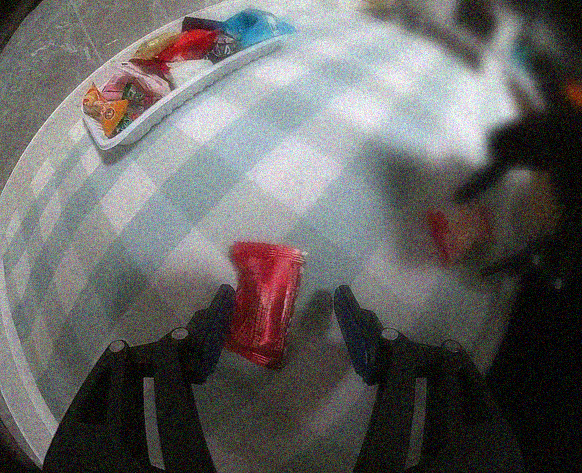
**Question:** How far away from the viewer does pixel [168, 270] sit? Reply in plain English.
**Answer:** The depth of pixel [168, 270] is 143 millimetres.

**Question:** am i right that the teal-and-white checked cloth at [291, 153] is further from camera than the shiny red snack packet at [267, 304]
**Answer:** Yes

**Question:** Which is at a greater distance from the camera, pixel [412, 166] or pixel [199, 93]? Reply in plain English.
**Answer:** Depth comparison of pixel [412, 166] and pixel [199, 93]: the farther is pixel [199, 93].

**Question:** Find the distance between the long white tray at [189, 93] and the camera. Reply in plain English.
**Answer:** Measured from the camera, the long white tray at [189, 93] is 189 millimetres away.

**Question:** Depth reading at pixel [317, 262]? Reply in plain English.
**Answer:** Pixel [317, 262] appears at a camera distance of 143 millimetres.

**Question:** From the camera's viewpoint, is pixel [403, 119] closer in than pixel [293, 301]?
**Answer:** No

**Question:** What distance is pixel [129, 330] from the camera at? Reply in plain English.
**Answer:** Pixel [129, 330] appears at a camera distance of 128 millimetres.

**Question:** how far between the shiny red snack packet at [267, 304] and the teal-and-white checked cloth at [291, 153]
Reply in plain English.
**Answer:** The vector from the shiny red snack packet at [267, 304] to the teal-and-white checked cloth at [291, 153] has a length of 116 millimetres.

